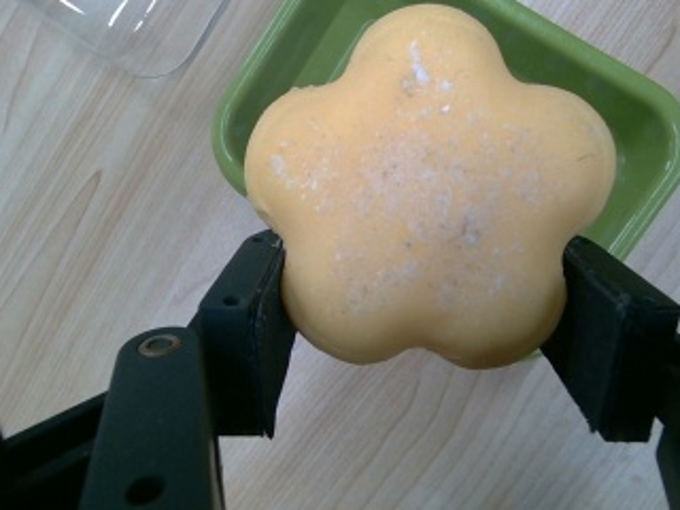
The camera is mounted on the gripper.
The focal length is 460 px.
* **depth at the spot at pixel (62,283):** 201 mm.
* **depth at the spot at pixel (311,477):** 180 mm.
* **depth at the spot at pixel (173,260):** 190 mm.
* **depth at the spot at pixel (570,298):** 82 mm.
